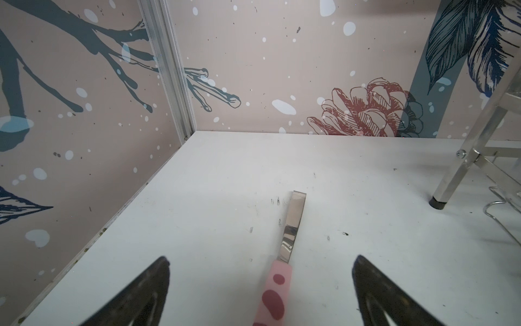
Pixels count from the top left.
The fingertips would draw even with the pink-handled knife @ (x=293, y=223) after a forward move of 11.5 centimetres.
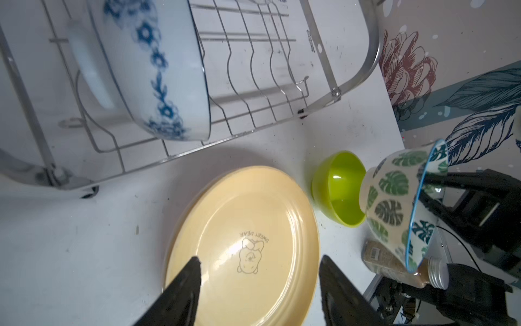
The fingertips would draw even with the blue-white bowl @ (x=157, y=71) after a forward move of 4.1 centimetres.
